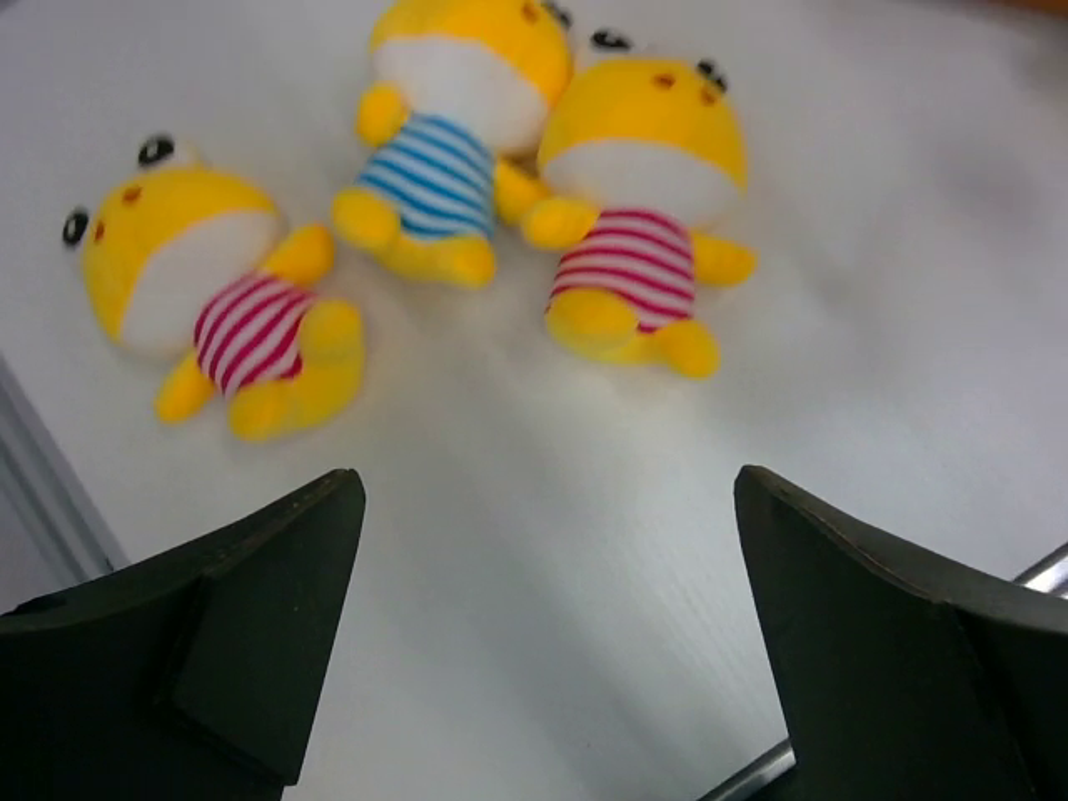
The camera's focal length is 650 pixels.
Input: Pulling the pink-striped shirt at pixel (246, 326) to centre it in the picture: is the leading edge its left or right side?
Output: Right.
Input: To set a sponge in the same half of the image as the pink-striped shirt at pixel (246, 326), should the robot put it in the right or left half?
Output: Left.
